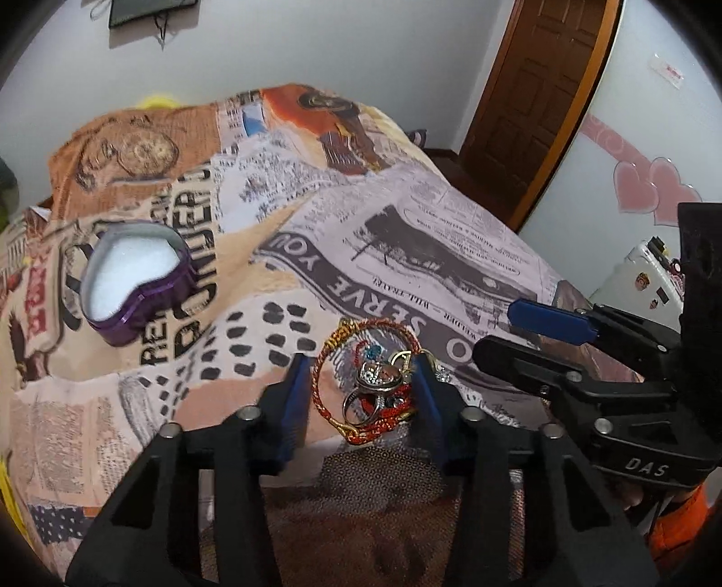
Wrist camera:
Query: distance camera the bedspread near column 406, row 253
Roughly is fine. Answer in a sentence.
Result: From the lens, the bedspread near column 406, row 253 is about 22 centimeters away.
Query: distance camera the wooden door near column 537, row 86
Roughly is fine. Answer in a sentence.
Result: From the lens, the wooden door near column 537, row 86 is about 113 centimeters away.
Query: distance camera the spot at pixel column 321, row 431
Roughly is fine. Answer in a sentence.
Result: From the lens, the spot at pixel column 321, row 431 is about 11 centimeters away.
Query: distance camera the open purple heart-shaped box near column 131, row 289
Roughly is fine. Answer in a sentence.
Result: From the lens, the open purple heart-shaped box near column 131, row 289 is about 14 centimeters away.
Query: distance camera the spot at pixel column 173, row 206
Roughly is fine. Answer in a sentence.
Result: From the lens, the spot at pixel column 173, row 206 is about 23 centimeters away.
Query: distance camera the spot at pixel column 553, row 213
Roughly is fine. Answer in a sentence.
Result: From the lens, the spot at pixel column 553, row 213 is about 96 centimeters away.
